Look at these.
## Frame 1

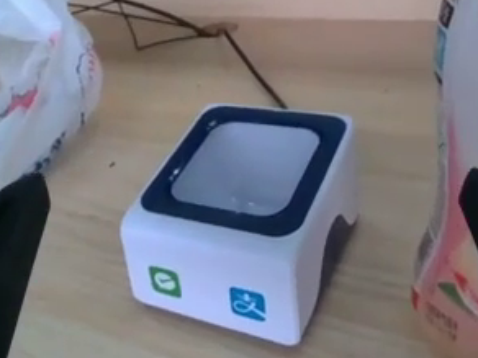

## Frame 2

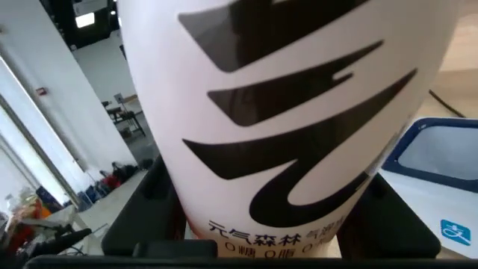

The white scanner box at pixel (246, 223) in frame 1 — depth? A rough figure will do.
24 centimetres
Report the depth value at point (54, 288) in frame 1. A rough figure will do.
31 centimetres
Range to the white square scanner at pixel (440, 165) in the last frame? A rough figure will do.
21 centimetres
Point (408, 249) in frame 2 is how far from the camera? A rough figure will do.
6 centimetres
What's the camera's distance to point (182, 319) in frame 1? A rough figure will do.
28 centimetres
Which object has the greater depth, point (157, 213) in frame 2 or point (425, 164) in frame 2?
point (425, 164) in frame 2
